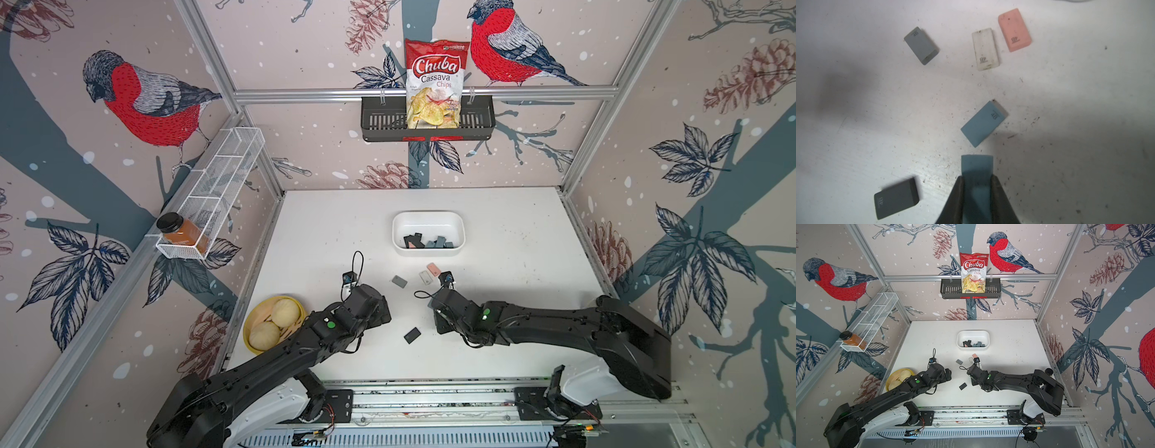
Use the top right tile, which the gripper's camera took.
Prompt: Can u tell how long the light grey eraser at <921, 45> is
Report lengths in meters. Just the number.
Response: 0.047

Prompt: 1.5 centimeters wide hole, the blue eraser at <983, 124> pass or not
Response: no

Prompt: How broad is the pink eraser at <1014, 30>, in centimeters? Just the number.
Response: 2.7

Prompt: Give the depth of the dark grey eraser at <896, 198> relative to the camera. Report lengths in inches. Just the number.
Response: 5.3

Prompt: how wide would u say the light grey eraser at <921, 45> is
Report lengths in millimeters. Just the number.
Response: 27

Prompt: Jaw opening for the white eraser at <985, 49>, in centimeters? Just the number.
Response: 2.5

